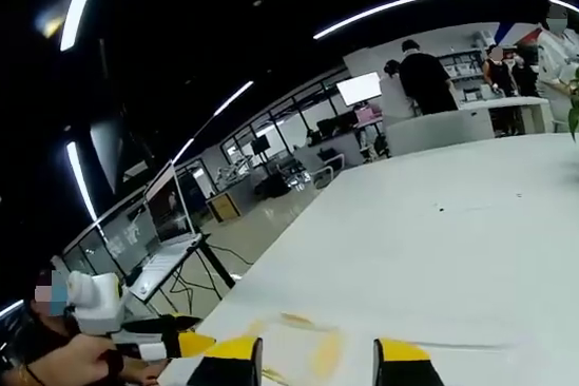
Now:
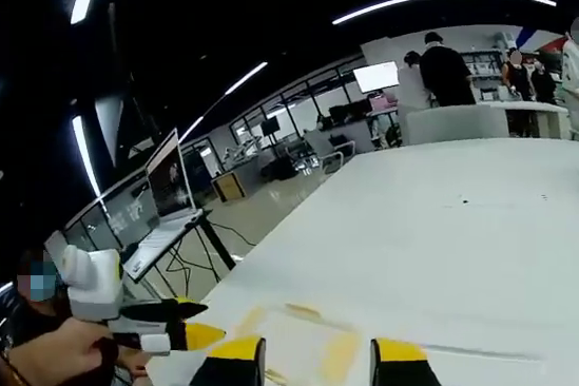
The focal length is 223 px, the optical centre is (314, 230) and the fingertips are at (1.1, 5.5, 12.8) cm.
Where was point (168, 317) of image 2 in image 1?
[164, 329]
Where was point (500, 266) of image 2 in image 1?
[480, 264]
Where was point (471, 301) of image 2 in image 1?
[452, 300]
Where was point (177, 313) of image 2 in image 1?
[174, 326]
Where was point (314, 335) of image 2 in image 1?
[307, 340]
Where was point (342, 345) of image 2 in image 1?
[329, 346]
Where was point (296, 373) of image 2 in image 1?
[293, 373]
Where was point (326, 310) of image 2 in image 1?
[317, 318]
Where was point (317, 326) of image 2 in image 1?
[309, 332]
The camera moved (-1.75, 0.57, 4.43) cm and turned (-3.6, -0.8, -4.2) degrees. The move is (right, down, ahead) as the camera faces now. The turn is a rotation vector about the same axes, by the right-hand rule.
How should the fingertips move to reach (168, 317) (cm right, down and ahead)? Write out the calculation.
Same point in image 1: (164, 329)
Lens distortion: too large to triangulate
Depth ~ 21.2 cm
Right of the camera ~ -17.8 cm
Down from the camera ~ 10.6 cm
From the fingertips = (right, down, depth) - fingertips = (-17.8, 10.6, 21.2) - (1.1, 5.5, 12.8) = (-18.9, 5.1, 8.4) cm
Is that point where the fingertips would close? no
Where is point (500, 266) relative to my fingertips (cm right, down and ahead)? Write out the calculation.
Same point in image 1: (480, 264)
Lens distortion: too large to triangulate
Depth ~ 22.4 cm
Right of the camera ~ 25.6 cm
Down from the camera ~ 4.9 cm
From the fingertips = (right, down, depth) - fingertips = (25.6, 4.9, 22.4) - (1.1, 5.5, 12.8) = (24.5, -0.6, 9.6) cm
Is that point where the fingertips would close? no
